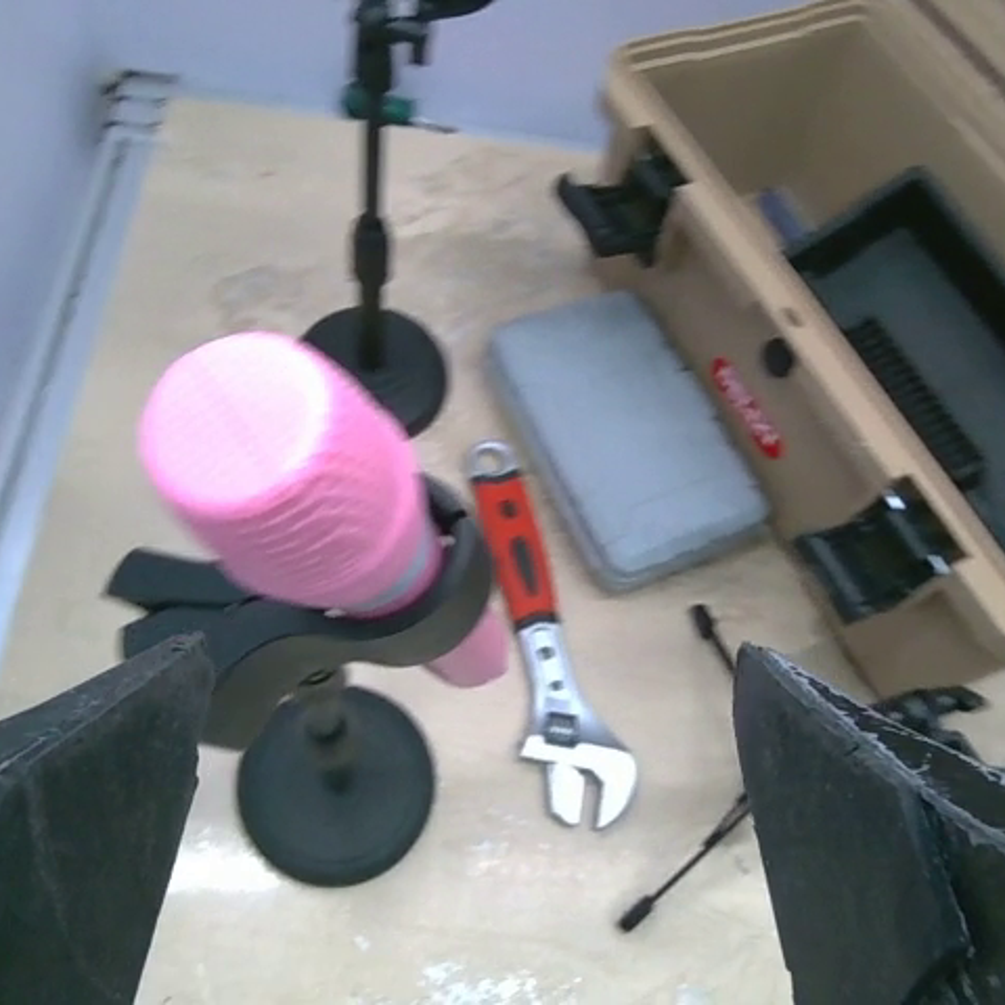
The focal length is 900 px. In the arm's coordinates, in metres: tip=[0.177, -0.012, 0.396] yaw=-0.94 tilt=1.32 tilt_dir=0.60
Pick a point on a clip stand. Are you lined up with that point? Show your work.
Clip stand: pixel (289, 660)
Where the gripper would land if it went straight down: (415, 881)
Gap right in the image ≈ -0.041 m
Gap up in the image ≈ 0.026 m
Image right, in the arm's axes = (cos(yaw), sin(yaw)) = (cos(-0.94), sin(-0.94)) = (0.590, -0.808)
Image up, in the arm's axes = (-sin(yaw), cos(yaw)) = (0.808, 0.590)
Move = gap right × image right + gap up × image up = -0.041 × (0.590, -0.808) + 0.026 × (0.808, 0.590) = (-0.003, 0.048) m
Goal = tip + move = (0.177, -0.012) + (-0.003, 0.048) = (0.174, 0.036) m
Distance to move = √((-0.003)² + 0.048²) = 0.048 m
Lined up (within 0.02 m)? 0.048 ≥ 0.02, so no
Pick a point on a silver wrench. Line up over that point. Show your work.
Silver wrench: pixel (572, 744)
Where the gripper would land if it went straight down: (415, 881)
Gap right in the image ≈ 0.086 m
Gap up in the image ≈ 0.074 m
Image right, in the arm's axes = (cos(yaw), sin(yaw)) = (cos(-0.94), sin(-0.94)) = (0.590, -0.808)
Image up, in the arm's axes = (-sin(yaw), cos(yaw)) = (0.808, 0.590)
Move = gap right × image right + gap up × image up = 0.086 × (0.590, -0.808) + 0.074 × (0.808, 0.590) = (0.111, -0.026) m
Goal = tip + move = (0.177, -0.012) + (0.111, -0.026) = (0.288, -0.038) m
Distance to move = √(0.111² + (-0.026)²) = 0.114 m
Lined up before moving (within 0.02 m)? 0.114 ≥ 0.02, so no
